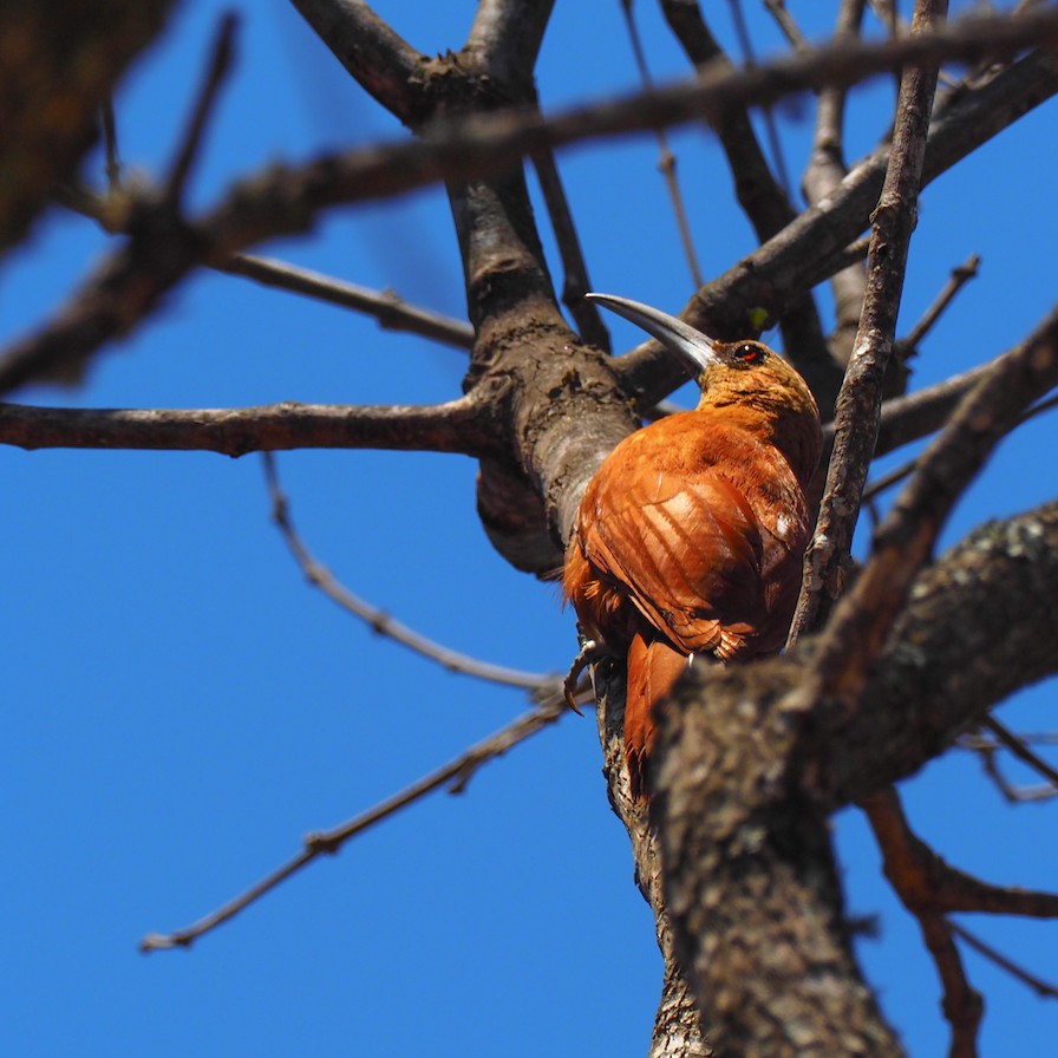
The sunlit branch at (369, 822) — depth? The sunlit branch at (369, 822) sits about 983 mm away.
